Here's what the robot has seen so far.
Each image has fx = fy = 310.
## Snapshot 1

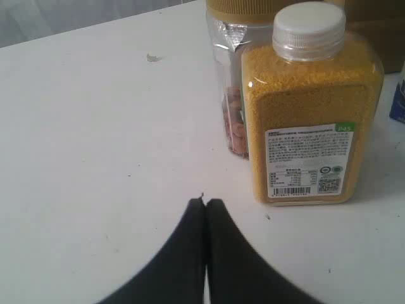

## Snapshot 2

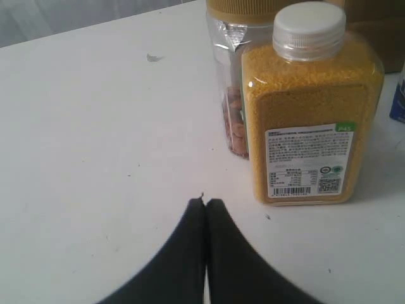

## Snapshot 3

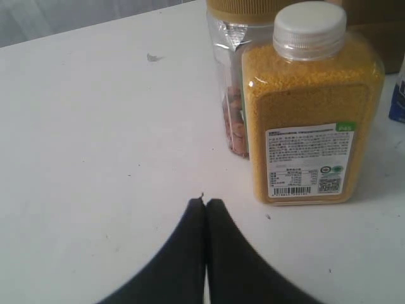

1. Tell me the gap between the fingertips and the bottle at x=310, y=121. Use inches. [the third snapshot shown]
About 4.5 inches
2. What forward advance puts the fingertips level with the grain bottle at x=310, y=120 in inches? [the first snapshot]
About 3.6 inches
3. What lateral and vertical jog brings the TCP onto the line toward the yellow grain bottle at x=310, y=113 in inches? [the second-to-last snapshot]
Right 2.6 inches, up 0.7 inches
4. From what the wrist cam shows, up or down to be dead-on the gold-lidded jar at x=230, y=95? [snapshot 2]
Up
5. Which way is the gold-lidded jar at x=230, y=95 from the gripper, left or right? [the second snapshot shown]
Right
